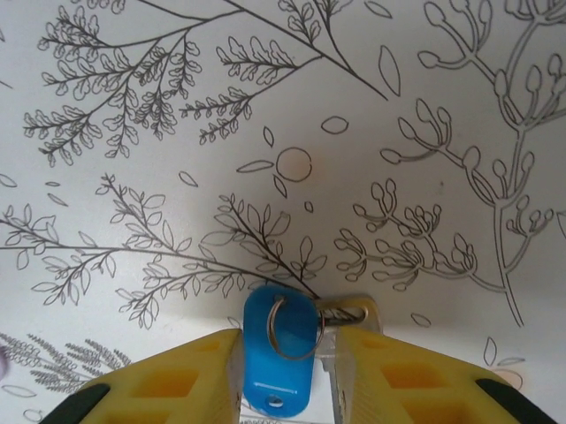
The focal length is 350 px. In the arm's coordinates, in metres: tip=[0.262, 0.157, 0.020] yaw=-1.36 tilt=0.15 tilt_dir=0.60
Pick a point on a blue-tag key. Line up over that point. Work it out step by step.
Blue-tag key: pixel (266, 375)
Going straight down, the gripper lands at: (290, 338)
Gap right in the image ~ -0.007 m
Gap up in the image ~ -0.013 m
Image right, in the arm's axes = (cos(yaw), sin(yaw)) = (cos(-1.36), sin(-1.36)) = (0.209, -0.978)
Image up, in the arm's axes = (-sin(yaw), cos(yaw)) = (0.978, 0.209)
Move = gap right * image right + gap up * image up = -0.007 * (0.209, -0.978) + (-0.013) * (0.978, 0.209) = (-0.014, 0.004) m
Target = tip + move = (0.262, 0.157) + (-0.014, 0.004) = (0.248, 0.161) m
Length of the move = sqrt((-0.014)**2 + 0.004**2) = 0.015 m
Lined up to begin with (within 0.02 m)? 0.015 < 0.02, so yes
